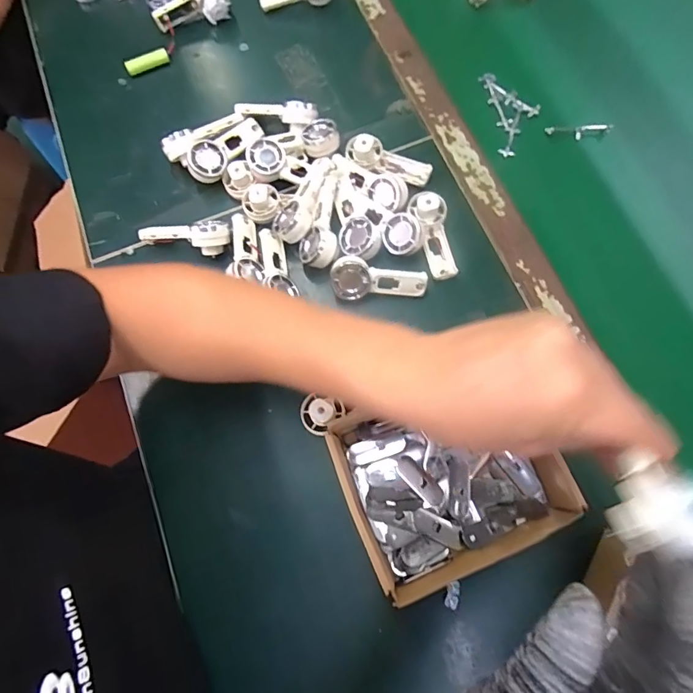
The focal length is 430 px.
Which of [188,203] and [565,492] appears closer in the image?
[565,492]

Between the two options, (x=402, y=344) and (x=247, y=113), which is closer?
(x=402, y=344)

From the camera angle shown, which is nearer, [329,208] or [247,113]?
[329,208]

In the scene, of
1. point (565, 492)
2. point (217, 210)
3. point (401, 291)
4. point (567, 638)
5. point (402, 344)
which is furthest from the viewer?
point (217, 210)

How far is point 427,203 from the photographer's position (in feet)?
1.409

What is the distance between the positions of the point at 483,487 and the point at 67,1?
0.752m

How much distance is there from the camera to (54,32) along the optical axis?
1.753ft

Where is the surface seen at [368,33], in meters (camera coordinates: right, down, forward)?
(0.027, -0.380, 0.518)

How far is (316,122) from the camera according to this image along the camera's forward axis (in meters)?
0.459

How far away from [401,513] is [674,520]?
8.17 inches

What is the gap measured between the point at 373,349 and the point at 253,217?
0.266 meters

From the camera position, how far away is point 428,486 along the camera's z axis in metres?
0.373

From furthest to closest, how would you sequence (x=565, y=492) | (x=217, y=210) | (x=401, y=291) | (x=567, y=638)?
(x=217, y=210) → (x=401, y=291) → (x=565, y=492) → (x=567, y=638)

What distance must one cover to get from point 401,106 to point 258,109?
164 millimetres

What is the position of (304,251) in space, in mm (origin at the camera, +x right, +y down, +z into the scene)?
(-42, -96, 432)

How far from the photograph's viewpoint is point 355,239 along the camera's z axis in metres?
0.423

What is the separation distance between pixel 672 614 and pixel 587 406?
8.4cm

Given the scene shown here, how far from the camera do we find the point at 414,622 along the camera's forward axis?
38.4cm

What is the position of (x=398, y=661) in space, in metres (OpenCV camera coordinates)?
(0.045, 0.272, 0.368)

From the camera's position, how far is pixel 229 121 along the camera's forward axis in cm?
46.8

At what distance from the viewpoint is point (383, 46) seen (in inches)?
20.46

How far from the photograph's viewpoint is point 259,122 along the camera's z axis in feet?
1.572

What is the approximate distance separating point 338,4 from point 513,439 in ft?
1.850
